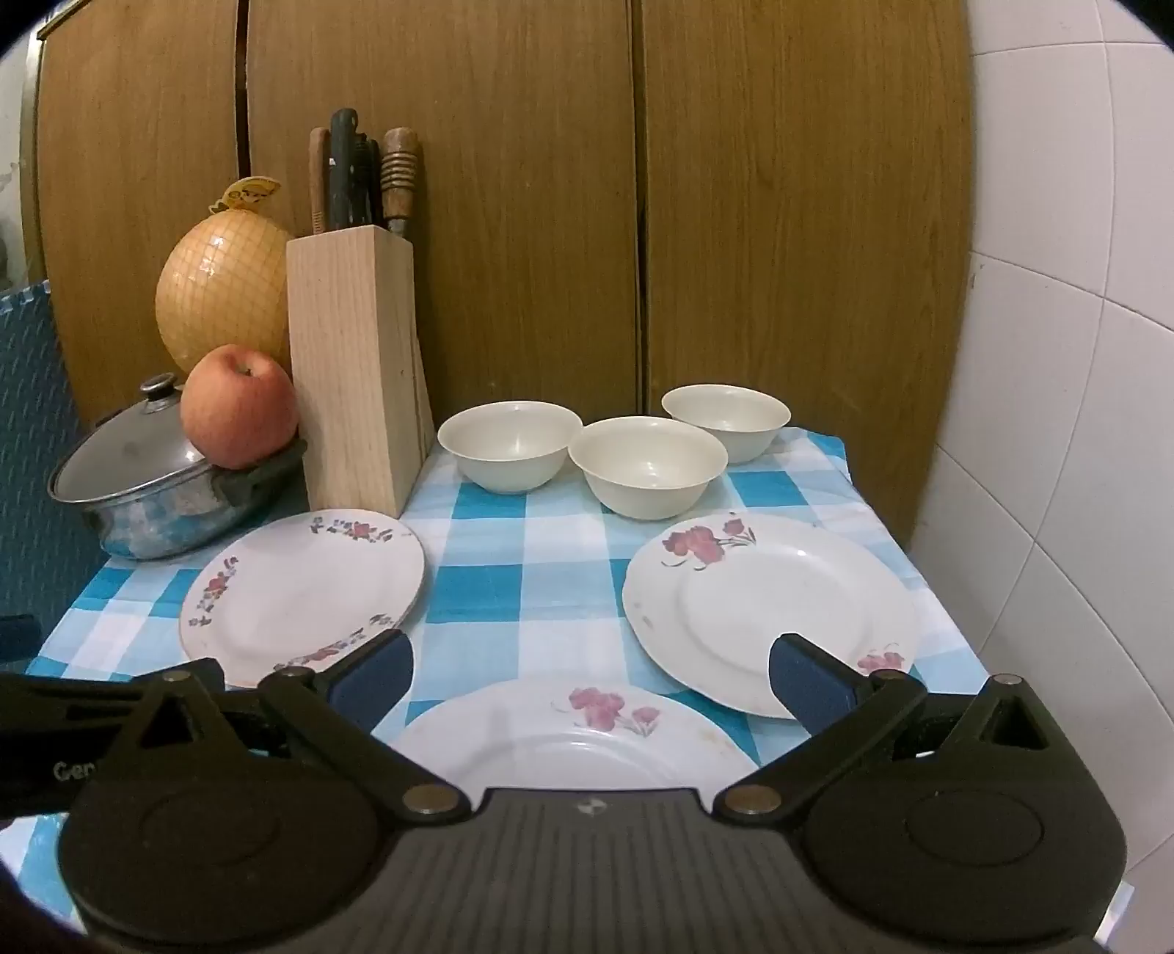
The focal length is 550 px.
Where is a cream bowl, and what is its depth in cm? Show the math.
Position in the image: (646, 468)
Opposite edges: (580, 467), (724, 467)
Span in the image = 724 - 580 = 144 px
Physical span ~ 10.6 cm
Distance from the camera = focal length * physical span / span in the image = 550 * 10.6 / 144 = 40.5 cm
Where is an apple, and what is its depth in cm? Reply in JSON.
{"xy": [238, 405], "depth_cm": 28.7}
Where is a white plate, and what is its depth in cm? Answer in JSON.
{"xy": [711, 591], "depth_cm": 32.9}
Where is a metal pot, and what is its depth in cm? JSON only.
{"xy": [144, 488], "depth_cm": 29.2}
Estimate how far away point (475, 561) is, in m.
0.36
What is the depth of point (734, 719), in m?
0.25
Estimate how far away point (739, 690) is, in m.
0.26
